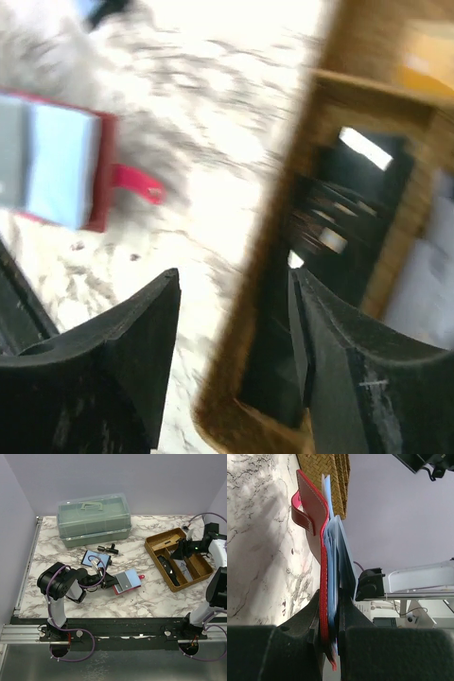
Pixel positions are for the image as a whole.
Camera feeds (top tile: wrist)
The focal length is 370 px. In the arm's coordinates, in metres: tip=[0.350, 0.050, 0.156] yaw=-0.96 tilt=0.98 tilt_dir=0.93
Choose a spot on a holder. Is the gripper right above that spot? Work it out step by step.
Holder: at (34, 156)
Where the gripper would land: (320, 262)
Error right in the image ≈ -0.222 m
Error up in the image ≈ 0.089 m
Image right, in the arm's axes = (cos(yaw), sin(yaw)) = (cos(-0.96), sin(-0.96)) = (0.574, -0.819)
Image up, in the arm's axes = (-sin(yaw), cos(yaw)) = (0.819, 0.574)
Move = error right × image right + error up × image up = -0.222 × (0.574, -0.819) + 0.089 × (0.819, 0.574) = (-0.055, 0.233) m
Target = tip + move = (0.350, 0.050) + (-0.055, 0.233) = (0.295, 0.283) m
Length of the move = √((-0.055)² + 0.233²) = 0.239 m
Lined up (within 0.02 m)? 0.239 ≥ 0.02, so no
